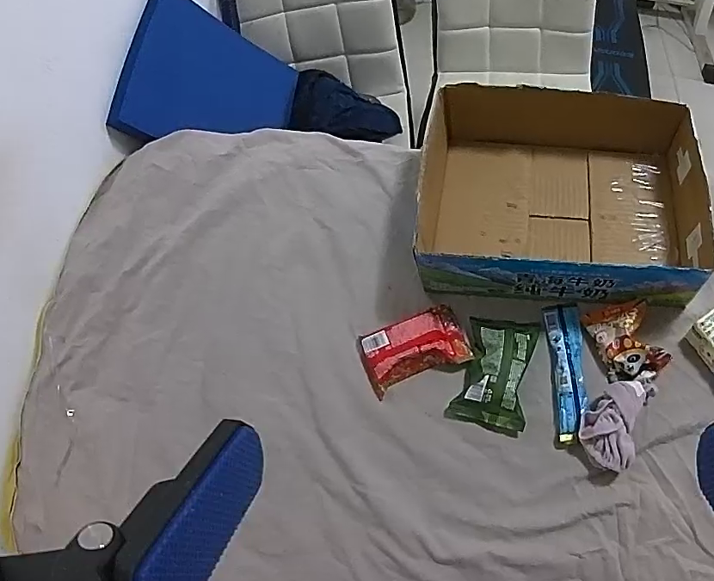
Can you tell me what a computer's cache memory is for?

Cache memory keeps frequently used data close to the processor so it can be reached faster than from main memory.

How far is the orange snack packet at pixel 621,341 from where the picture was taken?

0.542 m

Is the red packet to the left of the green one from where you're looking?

Yes, the red packet is to the left of the green one.

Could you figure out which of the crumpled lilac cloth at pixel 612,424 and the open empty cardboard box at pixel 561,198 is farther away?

The open empty cardboard box

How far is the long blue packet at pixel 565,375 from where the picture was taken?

0.539 m

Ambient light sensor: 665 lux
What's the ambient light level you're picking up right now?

My ambient light sensor reads 665 lux.

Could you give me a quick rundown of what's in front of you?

I'm looking at a table covered with a greyish cloth, with an open, empty cardboard box at the back right. In front of the box are red, green, blue and orange packets and a bunched-up pale purple cloth. Padded white seats stand behind the table, and the blue-padded parts of a gripper show at the edges of my view.

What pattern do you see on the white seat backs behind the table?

They have a grid of stitched lines that divides them into padded squares.

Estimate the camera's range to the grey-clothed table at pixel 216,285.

0.688 m

